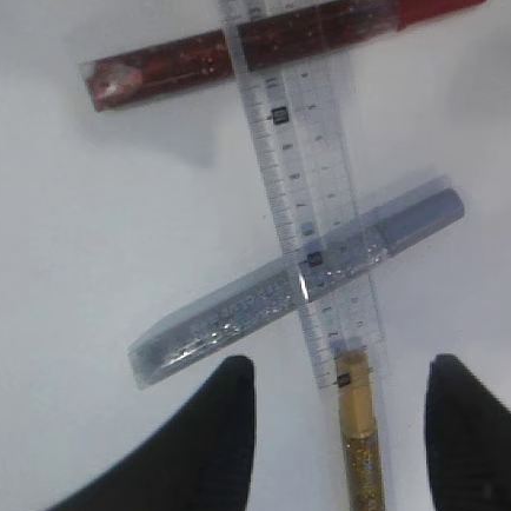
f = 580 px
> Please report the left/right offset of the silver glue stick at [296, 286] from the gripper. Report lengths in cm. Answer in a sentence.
Compared with the fingertips, the silver glue stick at [296, 286] sits off to the side by 1.5cm to the left.
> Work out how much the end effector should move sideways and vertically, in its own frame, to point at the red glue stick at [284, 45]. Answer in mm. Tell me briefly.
Go 17mm to the left and 65mm up.
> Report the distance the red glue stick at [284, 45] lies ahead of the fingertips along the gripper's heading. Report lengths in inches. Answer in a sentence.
The fingertips would draw even with the red glue stick at [284, 45] after a forward move of 3.5in.
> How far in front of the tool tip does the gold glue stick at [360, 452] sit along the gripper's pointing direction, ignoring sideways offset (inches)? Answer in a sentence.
The gold glue stick at [360, 452] lies ahead of the gripper tips, along the gripper axis, by 3.4in.
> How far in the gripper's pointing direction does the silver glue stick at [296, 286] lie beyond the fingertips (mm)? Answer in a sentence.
Along where the gripper points, the separation between its tips and the silver glue stick at [296, 286] is 85mm.
